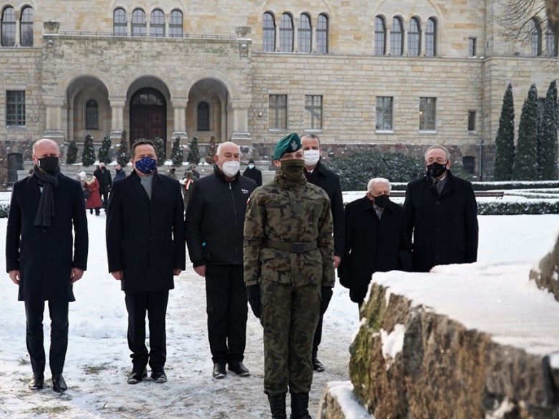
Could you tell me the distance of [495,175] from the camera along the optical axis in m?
34.9

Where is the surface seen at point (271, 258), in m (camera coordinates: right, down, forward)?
(-0.05, 0.34, 4.99)

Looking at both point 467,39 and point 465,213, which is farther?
point 467,39

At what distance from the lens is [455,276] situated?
3417mm

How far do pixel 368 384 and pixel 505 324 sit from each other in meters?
1.14

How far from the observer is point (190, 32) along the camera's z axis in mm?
35556

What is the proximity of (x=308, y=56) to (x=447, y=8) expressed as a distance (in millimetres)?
7862

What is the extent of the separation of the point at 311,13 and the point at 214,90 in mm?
6317

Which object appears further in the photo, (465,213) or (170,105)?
(170,105)

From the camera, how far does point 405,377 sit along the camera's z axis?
2.88 meters

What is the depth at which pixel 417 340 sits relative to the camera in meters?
2.76

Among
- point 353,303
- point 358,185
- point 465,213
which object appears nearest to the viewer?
point 465,213

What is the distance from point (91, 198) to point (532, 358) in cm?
2086

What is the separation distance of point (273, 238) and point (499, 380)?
3010 millimetres

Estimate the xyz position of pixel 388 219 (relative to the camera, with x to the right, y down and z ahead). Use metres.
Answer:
(0.99, 0.09, 6.46)

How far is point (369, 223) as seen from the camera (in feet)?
21.3

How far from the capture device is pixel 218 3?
35688 mm

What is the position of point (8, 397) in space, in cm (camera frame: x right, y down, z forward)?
(-212, 147, 564)

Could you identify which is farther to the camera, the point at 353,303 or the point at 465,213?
the point at 353,303

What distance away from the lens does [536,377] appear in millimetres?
1989

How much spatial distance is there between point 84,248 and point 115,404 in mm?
1365

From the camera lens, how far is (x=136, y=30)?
35.8 metres

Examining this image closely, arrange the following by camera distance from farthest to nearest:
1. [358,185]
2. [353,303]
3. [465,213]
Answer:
[358,185] → [353,303] → [465,213]
